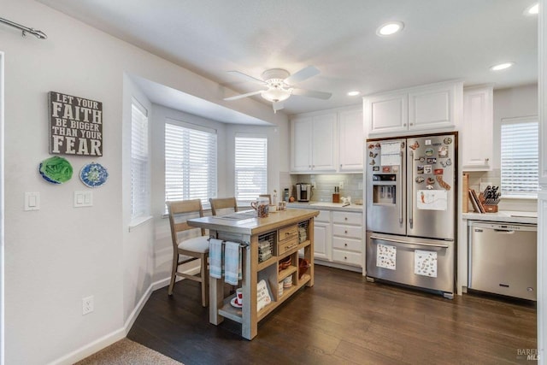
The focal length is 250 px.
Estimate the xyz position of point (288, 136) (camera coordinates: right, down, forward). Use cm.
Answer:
(27, -83, 446)

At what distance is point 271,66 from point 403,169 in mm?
1994

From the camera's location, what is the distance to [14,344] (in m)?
1.56

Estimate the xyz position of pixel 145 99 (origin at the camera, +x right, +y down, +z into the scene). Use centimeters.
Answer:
(-142, -92, 275)

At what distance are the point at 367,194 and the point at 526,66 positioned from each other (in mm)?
2064

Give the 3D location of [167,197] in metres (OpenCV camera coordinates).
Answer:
(-1.37, 0.19, 3.23)

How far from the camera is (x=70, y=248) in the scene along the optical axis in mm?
1803

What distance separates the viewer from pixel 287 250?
2.55 meters

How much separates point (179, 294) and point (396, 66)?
344 centimetres

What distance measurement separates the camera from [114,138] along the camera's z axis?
6.68 ft

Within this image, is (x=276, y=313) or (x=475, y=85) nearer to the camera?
(x=276, y=313)

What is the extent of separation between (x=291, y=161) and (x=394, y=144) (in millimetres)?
1789

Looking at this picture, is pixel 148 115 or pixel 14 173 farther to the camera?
pixel 148 115

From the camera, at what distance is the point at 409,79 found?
2.86m

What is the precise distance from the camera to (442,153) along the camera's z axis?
9.36ft

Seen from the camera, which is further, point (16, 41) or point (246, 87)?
point (246, 87)

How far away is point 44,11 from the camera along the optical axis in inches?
65.5

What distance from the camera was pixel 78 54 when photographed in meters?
1.83

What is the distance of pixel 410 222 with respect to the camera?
3023 mm

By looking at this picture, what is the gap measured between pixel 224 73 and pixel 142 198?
5.57 ft

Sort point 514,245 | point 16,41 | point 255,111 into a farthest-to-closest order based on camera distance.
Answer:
1. point 255,111
2. point 514,245
3. point 16,41

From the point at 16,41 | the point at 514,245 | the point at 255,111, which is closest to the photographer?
the point at 16,41

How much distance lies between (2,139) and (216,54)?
1651mm
